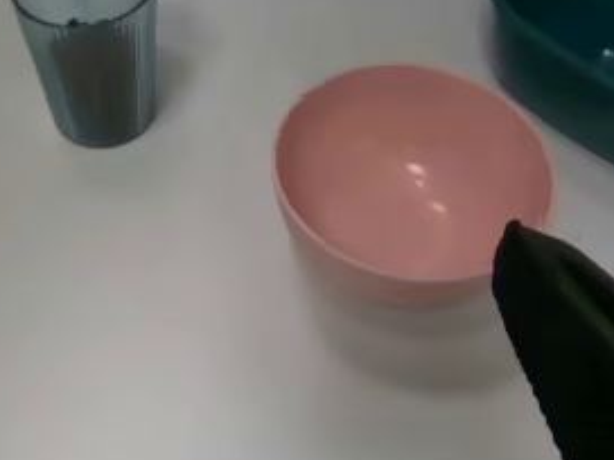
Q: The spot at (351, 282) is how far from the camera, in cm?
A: 38.8 cm.
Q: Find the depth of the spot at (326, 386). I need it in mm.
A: 395 mm.
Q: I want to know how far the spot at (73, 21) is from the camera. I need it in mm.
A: 467 mm.
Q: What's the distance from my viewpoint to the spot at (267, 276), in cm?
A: 43.0 cm.
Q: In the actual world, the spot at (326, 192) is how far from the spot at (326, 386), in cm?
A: 12.0 cm.
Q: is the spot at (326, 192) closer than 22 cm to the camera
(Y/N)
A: N.
